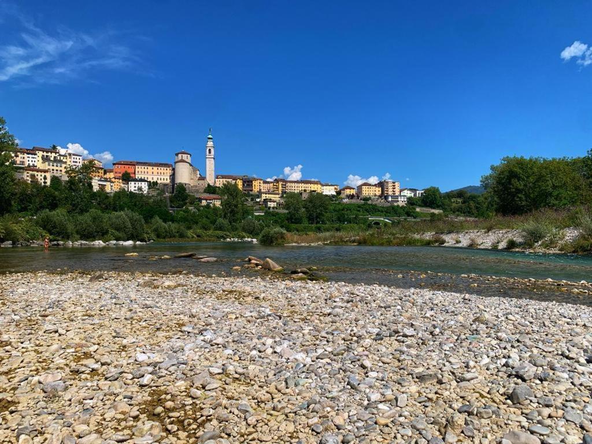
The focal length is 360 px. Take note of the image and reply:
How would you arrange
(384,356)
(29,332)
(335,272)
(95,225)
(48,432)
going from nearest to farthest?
(48,432) < (384,356) < (29,332) < (335,272) < (95,225)

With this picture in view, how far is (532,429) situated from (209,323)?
5.63 meters

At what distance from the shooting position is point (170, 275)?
1606cm

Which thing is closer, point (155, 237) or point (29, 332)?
point (29, 332)

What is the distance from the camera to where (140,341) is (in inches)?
244

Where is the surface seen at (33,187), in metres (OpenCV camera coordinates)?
(-57.01, -7.48, 77.38)

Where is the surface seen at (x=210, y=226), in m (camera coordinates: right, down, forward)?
(-17.06, 0.87, 71.19)

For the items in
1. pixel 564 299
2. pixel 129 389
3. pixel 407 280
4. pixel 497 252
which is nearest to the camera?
pixel 129 389

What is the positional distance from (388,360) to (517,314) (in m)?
4.53

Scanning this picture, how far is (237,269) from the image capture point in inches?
723

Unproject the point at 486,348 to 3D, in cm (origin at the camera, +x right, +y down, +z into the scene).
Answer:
(308, 205, 575)

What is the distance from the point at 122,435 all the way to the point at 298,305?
596 cm

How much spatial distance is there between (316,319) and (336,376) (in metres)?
2.87

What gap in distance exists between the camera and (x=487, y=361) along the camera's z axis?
207 inches

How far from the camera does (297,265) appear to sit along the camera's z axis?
68.7 ft

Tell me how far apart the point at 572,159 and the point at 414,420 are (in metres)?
73.7

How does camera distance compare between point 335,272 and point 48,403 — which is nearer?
point 48,403

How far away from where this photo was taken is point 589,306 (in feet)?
30.9

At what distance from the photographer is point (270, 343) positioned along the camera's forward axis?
608 centimetres

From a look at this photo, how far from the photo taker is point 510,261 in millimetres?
22109

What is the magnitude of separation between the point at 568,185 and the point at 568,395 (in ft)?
176

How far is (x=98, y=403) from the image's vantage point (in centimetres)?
414

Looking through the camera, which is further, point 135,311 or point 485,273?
point 485,273
